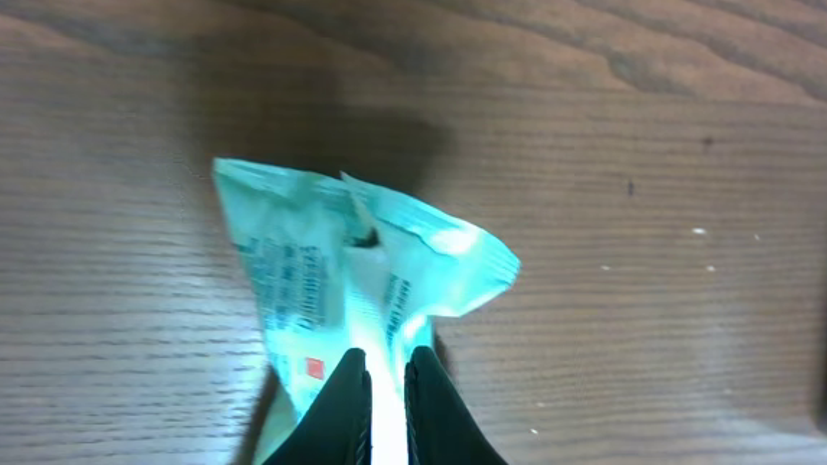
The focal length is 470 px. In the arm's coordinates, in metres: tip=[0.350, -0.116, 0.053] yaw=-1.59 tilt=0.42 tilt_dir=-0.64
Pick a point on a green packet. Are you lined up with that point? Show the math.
Green packet: pixel (365, 263)
Spot straight below the gripper: (341, 285)
Offset right in the picture ≈ 0.001 m
Offset up in the picture ≈ 0.016 m
Picture right, in the arm's axes = (cos(yaw), sin(yaw)) = (cos(-1.59), sin(-1.59)) = (-0.019, -1.000)
Picture up, in the arm's axes = (-sin(yaw), cos(yaw)) = (1.000, -0.019)
Move = offset right · picture right + offset up · picture up = 0.001 · (-0.019, -1.000) + 0.016 · (1.000, -0.019) = (0.016, -0.001) m
Target = tip + move = (0.350, -0.116) + (0.016, -0.001) = (0.366, -0.117) m
Distance to move = √(0.016² + (-0.001)²) = 0.016 m
Lined up (within 0.02 m)? 0.016 < 0.02, so yes
